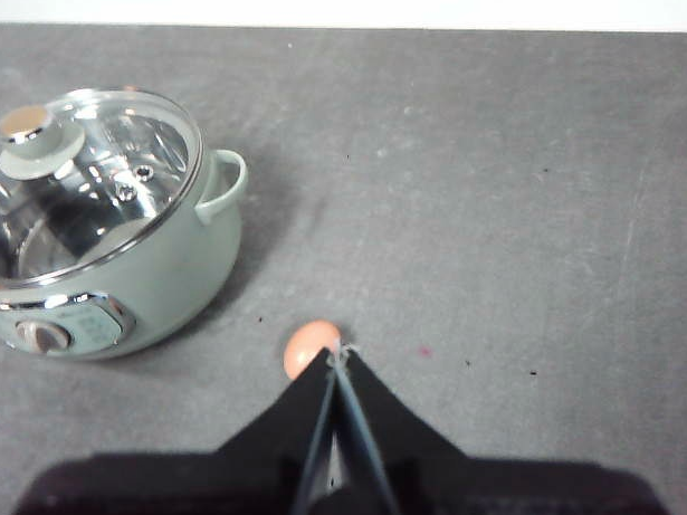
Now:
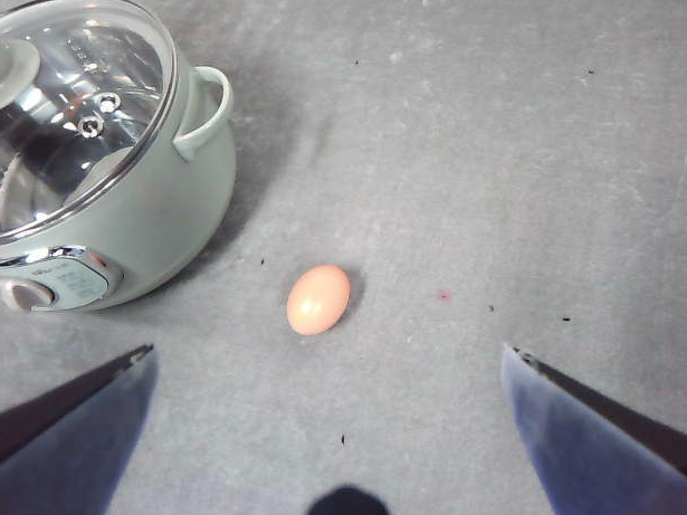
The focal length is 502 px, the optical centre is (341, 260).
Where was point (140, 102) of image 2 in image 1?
[160, 180]
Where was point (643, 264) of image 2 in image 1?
[597, 326]
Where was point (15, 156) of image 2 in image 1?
[40, 217]
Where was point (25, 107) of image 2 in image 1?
[57, 176]
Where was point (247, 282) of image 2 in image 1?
[245, 337]
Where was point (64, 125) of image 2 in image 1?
[89, 194]
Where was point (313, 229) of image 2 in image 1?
[307, 292]
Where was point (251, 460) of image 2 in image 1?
hidden
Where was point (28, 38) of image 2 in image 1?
[74, 120]
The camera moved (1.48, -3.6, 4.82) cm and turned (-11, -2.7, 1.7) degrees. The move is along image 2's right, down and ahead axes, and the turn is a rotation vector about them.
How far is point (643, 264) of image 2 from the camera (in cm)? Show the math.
Match in image 1: (597, 326)
Lens distortion: small
Without the rotation = (597, 326) rotated by (11, 2.7, -1.7) degrees = (627, 222)
Shift in y = 222 - 264 = -42 px
Pixels from centre = 222 - 260 = -38 px
Depth = (focal length * move down - pixels from centre * move ahead) / shift = (502 * (-3.6) - (-38) * 4.82) / (-42) = (-1807.2 - (-183.16)) / (-42) = -1624.04 / (-42) = 38.7 cm
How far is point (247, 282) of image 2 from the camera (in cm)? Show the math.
Match in image 1: (245, 337)
Lens distortion: small
Without the rotation = (245, 337) rotated by (11, 2.7, -1.7) degrees = (271, 242)
Shift in y = 242 - 282 = -40 px
Pixels from centre = 242 - 260 = -18 px
Depth = (focal length * move down - pixels from centre * move ahead) / shift = (502 * (-3.6) - (-18) * 4.82) / (-40) = (-1807.2 - (-86.76)) / (-40) = -1720.44 / (-40) = 43.0 cm
